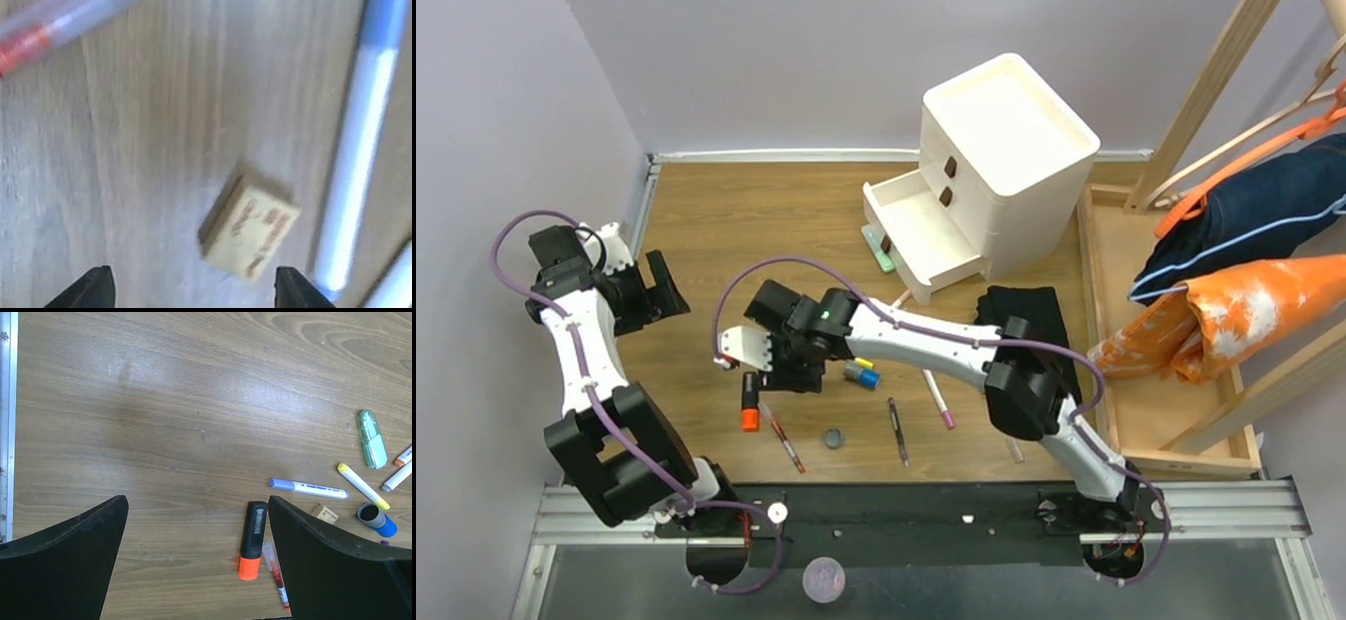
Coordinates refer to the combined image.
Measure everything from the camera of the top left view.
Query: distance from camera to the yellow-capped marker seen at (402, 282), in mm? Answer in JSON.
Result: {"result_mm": 217}
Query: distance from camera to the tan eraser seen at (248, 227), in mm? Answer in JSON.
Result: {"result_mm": 206}
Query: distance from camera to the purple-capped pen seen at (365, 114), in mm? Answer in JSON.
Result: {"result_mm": 190}
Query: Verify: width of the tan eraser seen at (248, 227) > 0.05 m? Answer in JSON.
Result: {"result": false}
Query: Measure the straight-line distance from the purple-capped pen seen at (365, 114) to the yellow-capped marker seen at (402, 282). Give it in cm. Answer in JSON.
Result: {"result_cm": 6.8}
